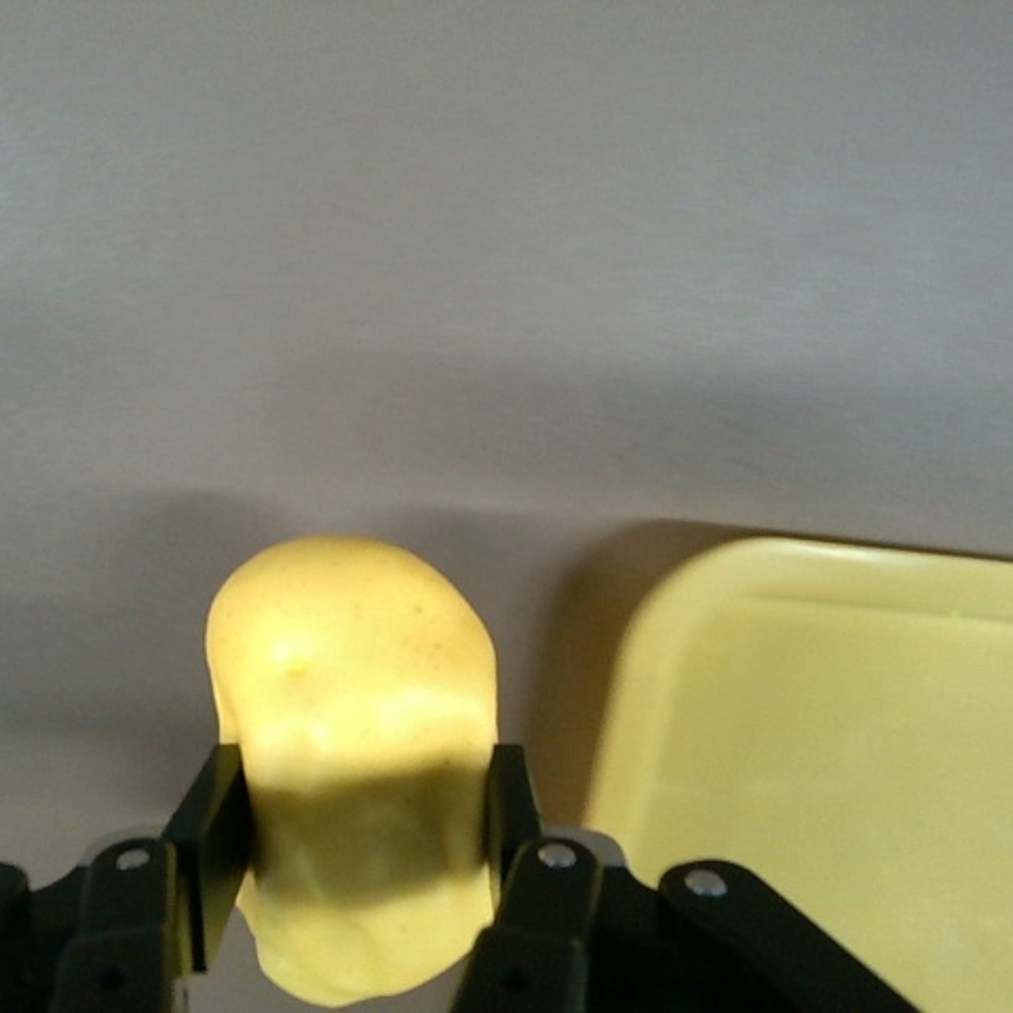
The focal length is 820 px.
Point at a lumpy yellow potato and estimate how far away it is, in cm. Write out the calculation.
Pixel: (351, 659)
Edges: (247, 781), (489, 750)
Size in the image = √((489 - 247)² + (781 - 750)²) = 244 px
Real size ≈ 4.2 cm
Depth = focal length × real size / size in the image = 820 × 4.2 / 244 = 14.1 cm
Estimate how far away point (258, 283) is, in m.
0.196
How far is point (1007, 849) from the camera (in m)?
0.251
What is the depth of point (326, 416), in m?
0.205
